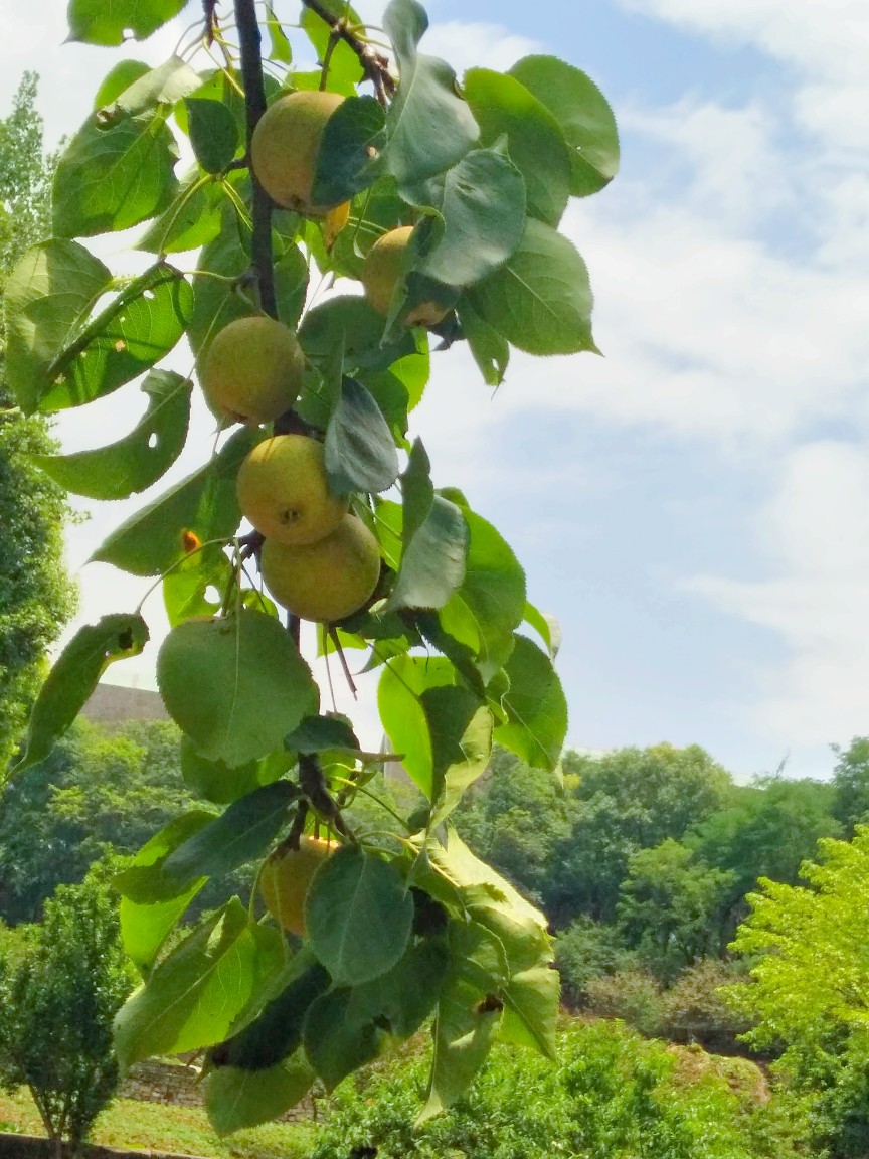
Input: From this vantage point, how far off is the green leaf at x=182, y=513?
Output: About 0.930 m
Input: How far is the cluster of pears at x=289, y=478 from where the picture was taken?
Output: About 0.816 m
Input: Depth reading at the large green leaf at x=198, y=988?
Output: About 0.935 m
Input: Along the viewing direction, how far away is the yellow-green pear at x=292, y=149?
Output: About 0.889 m
Input: Find the depth of the point at x=250, y=332.
Output: About 0.857 m
Input: is the point at x=294, y=157 closer than 0.46 m to the camera
Output: No
Input: Is the gap between the camera and the point at x=301, y=529 smaller than 0.4 m?
Output: No
